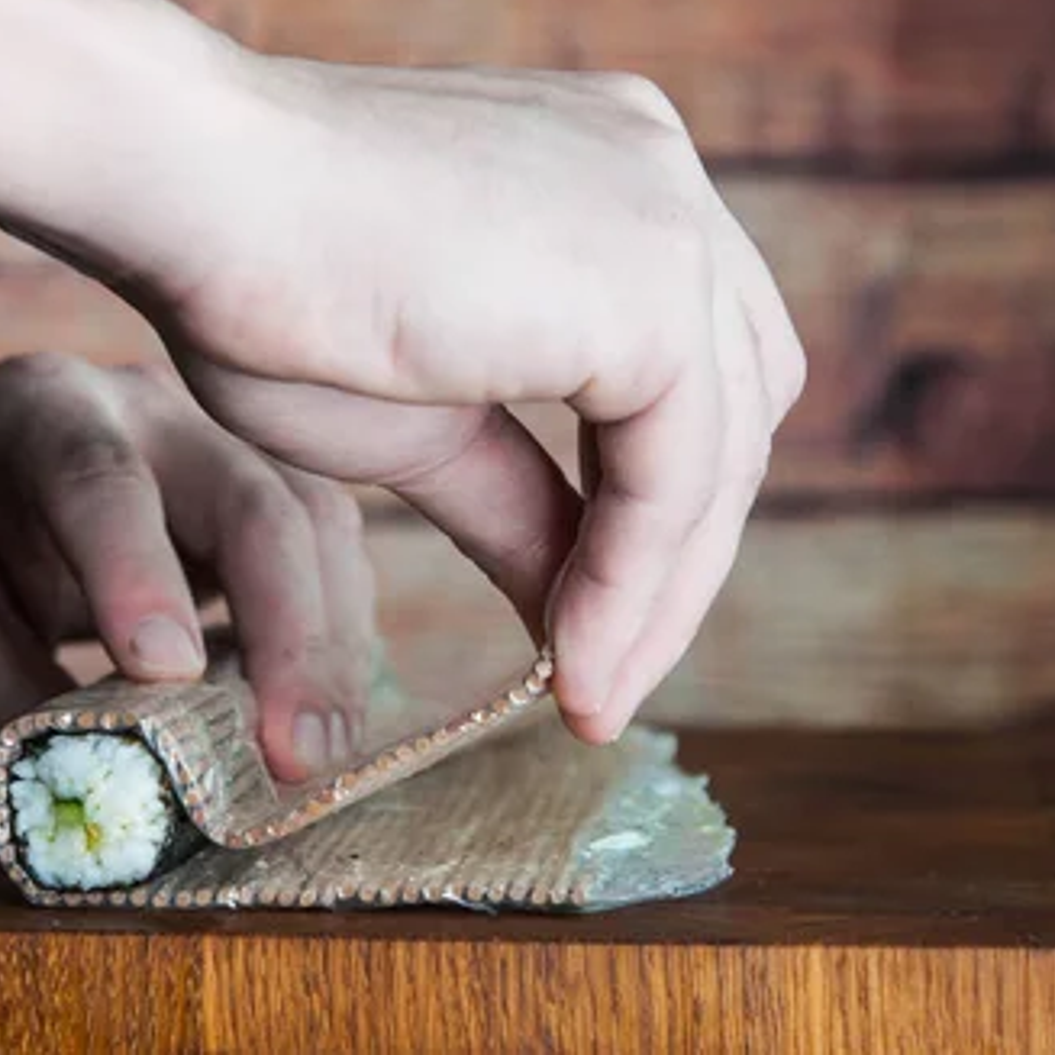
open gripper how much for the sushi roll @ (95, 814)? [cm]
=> Approx. 3.6 cm
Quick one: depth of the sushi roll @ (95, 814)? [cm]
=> Approx. 74.5 cm
